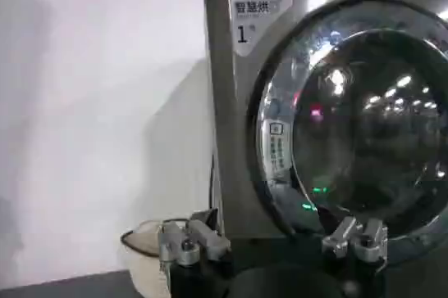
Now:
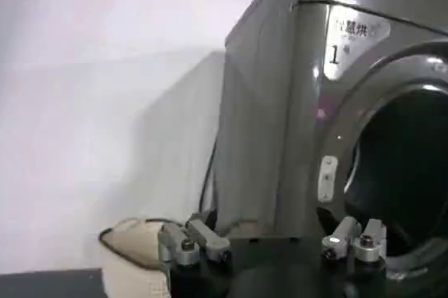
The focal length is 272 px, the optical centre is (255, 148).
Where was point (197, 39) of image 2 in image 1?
[183, 52]
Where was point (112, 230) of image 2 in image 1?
[133, 232]
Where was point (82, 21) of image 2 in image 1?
[85, 58]
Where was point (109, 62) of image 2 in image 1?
[112, 88]
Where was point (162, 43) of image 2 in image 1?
[154, 62]
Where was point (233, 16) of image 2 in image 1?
hidden
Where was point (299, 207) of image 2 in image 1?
[240, 174]
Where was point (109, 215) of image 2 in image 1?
[132, 220]
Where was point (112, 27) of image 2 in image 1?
[109, 57]
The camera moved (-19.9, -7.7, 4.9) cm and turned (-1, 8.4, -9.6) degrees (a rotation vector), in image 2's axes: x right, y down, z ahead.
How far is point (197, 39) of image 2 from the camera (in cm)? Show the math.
Match in image 1: (183, 52)
Lens distortion: small
Without the rotation = (183, 52) rotated by (1, -8.4, 9.6) degrees = (157, 27)
Shift in x = 157 - 197 = -40 px
Pixels from centre = 157 - 255 = -98 px
Depth = (focal length * move right - pixels from centre * move ahead) / shift = (272 * (-19.9) - (-98) * 4.9) / (-40) = (-5412.8 - (-480.2)) / (-40) = -4932.6 / (-40) = 123.3 cm
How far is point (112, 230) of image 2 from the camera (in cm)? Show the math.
Match in image 1: (133, 232)
Lens distortion: small
Without the rotation = (133, 232) rotated by (1, -8.4, 9.6) degrees = (69, 207)
Shift in x = 69 - 112 = -43 px
Pixels from centre = 69 - 255 = -186 px
Depth = (focal length * move right - pixels from centre * move ahead) / shift = (272 * (-19.9) - (-186) * 4.9) / (-43) = (-5412.8 - (-911.4)) / (-43) = -4501.4 / (-43) = 104.7 cm
